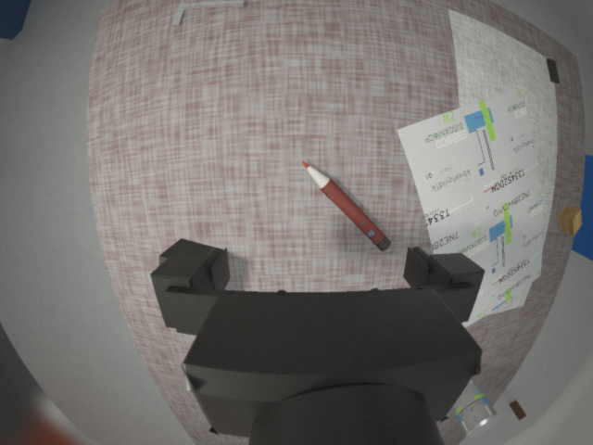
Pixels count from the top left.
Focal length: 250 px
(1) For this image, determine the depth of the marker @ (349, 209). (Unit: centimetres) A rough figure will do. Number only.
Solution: 23
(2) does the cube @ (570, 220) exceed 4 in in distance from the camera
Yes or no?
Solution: yes
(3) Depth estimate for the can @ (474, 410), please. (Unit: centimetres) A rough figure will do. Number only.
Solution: 20
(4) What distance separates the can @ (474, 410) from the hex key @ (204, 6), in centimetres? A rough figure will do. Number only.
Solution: 59
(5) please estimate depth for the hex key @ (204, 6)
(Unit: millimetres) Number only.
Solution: 177
